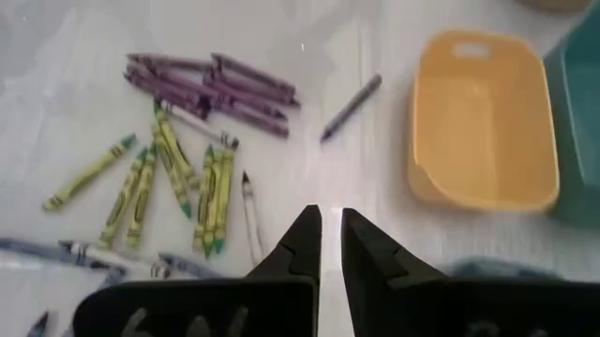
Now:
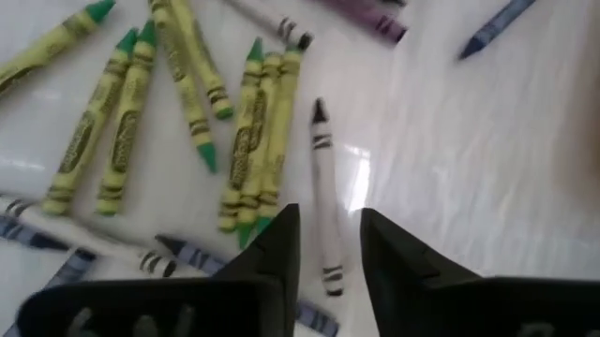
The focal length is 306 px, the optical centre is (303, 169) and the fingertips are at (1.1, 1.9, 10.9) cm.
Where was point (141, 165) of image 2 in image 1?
[149, 217]
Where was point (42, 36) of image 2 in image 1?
[99, 157]
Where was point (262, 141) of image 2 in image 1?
[215, 197]
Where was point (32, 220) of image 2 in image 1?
[91, 253]
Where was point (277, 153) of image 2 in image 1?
[223, 202]
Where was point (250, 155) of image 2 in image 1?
[208, 205]
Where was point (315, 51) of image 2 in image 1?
[241, 147]
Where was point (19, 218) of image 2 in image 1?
[85, 253]
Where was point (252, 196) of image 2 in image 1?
[211, 226]
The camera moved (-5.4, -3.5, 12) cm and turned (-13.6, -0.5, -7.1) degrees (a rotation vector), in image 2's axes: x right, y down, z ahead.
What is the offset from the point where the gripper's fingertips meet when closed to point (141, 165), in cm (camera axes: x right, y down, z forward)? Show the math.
Same point in image 1: (149, 217)
Lens distortion: small
Corrected for the turn = (149, 217) rotated by (13.6, 0.5, 7.1) degrees = (152, 125)
Disparity in y = 125 − 165 = -40 px
Pixels from centre = 125 − 169 = -44 px
Depth = (focal length × move down − pixels from centre × move ahead) ÷ disparity = (306 × (-3.5) − (-44) × 12) ÷ (-40) = (-1071 − (-528)) ÷ (-40) = -543 ÷ (-40) = 13.6 cm
Right of the camera = (x − centre x) × depth ÷ focal length = (141 − 303) × 13.6 ÷ 306 = -7.2 cm
Down from the camera = (y − centre y) × depth ÷ focal length = (165 − 169) × 13.6 ÷ 306 = -0.2 cm
From the fingertips = (right, down, depth) − fingertips = (-7.2, -0.2, 13.6) − (1.1, 1.9, 10.9) = (-8.3, -2.1, 2.7) cm
Between the fingers? no
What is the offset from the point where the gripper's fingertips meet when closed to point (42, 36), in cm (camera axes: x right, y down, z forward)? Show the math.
Same point in image 1: (99, 157)
Lens distortion: small
Corrected for the turn = (99, 157) rotated by (13.6, 0.5, 7.1) degrees = (101, 56)
Disparity in x = 101 − 42 = 59 px
Pixels from centre = 101 − 303 = -202 px
Depth = (focal length × move right − pixels from centre × move ahead) ÷ disparity = (306 × (-5.4) − (-202) × 12) ÷ 59 = (-1652.4 − (-2424)) ÷ 59 = 771.6 ÷ 59 = 13.1 cm
Right of the camera ≈ -11.3 cm
Down from the camera ≈ -5.8 cm
From the fingertips = (right, down, depth) − fingertips = (-11.3, -5.8, 13.1) − (1.1, 1.9, 10.9) = (-12.4, -7.7, 2.2) cm
Between the fingers? no
